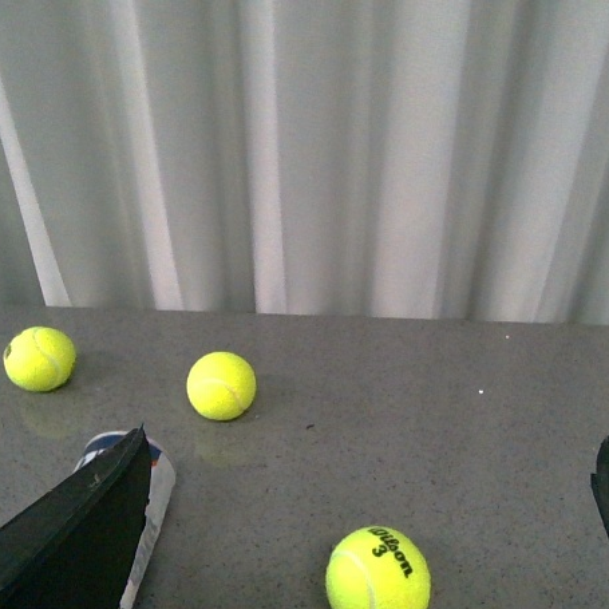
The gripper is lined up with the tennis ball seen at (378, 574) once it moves 1 inch right and 9 inches down.
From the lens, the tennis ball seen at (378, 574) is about 13 inches away.
